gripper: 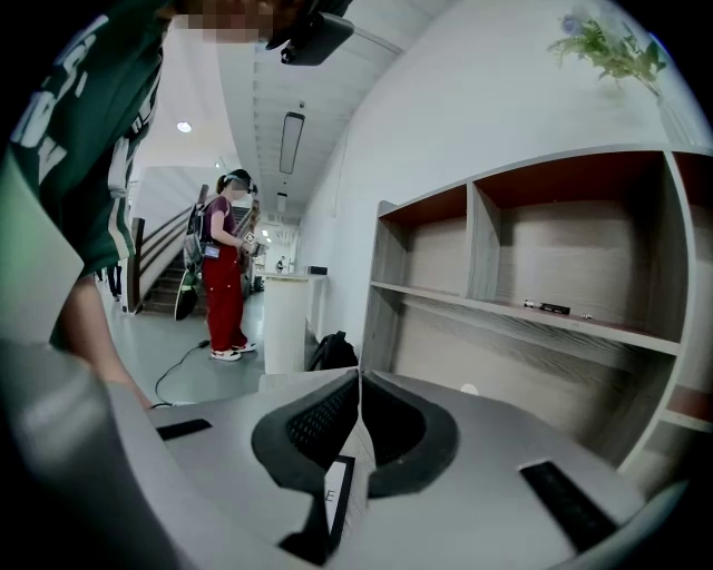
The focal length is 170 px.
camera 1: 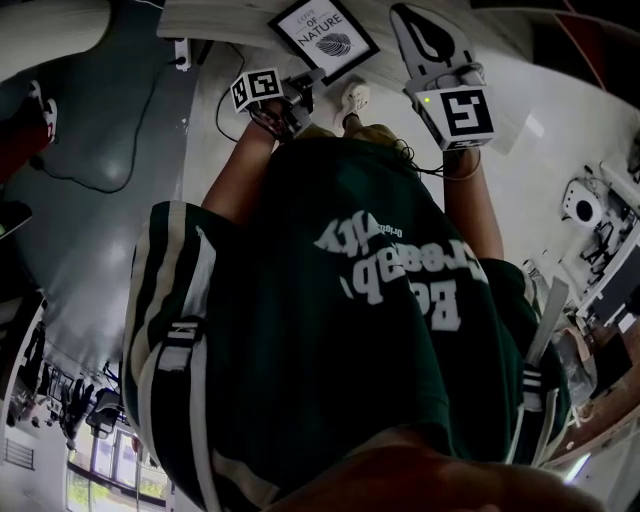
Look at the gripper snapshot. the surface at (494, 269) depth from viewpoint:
29 centimeters
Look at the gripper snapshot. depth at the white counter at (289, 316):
108 centimeters
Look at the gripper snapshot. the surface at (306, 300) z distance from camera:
119 centimeters
